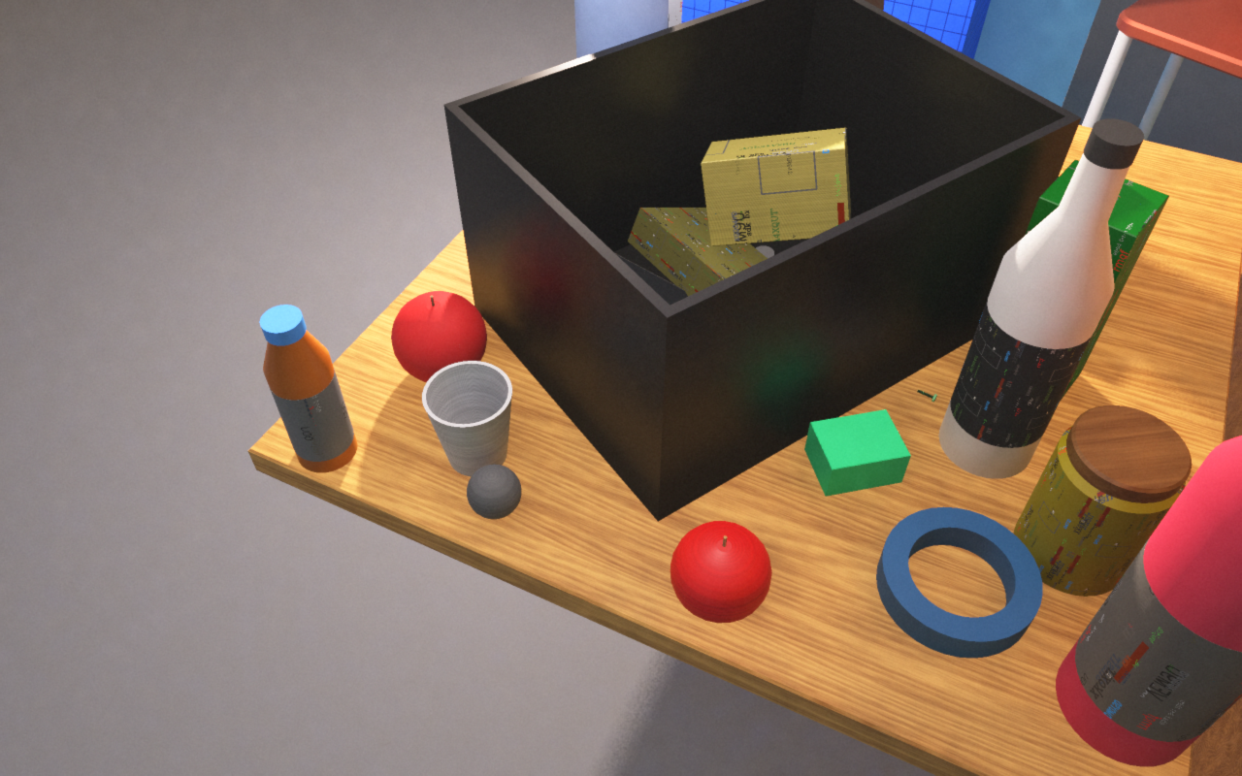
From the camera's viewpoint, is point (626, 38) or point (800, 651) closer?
point (800, 651)

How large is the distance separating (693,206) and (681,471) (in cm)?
37.6

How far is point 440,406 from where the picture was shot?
0.785m

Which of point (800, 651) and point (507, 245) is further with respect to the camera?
point (507, 245)

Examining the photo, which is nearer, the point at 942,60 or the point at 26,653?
the point at 942,60

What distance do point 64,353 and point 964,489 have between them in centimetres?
172.7

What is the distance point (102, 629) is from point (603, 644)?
0.755 m

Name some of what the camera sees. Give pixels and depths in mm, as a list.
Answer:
- jar (1102, 498): 642 mm

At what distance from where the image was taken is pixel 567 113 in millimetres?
840

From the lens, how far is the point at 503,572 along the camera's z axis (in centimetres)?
75.3

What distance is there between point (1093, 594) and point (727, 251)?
1.367 feet

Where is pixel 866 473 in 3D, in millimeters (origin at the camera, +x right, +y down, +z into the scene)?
(195, 68, 771)

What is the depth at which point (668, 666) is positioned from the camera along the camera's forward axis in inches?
55.96

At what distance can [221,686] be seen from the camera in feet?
4.602

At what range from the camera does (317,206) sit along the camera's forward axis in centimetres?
217.5

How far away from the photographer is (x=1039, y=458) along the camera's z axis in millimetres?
809

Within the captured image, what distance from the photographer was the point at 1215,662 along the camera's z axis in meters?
0.534

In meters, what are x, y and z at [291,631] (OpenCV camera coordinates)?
(-0.495, 0.367, 1.461)
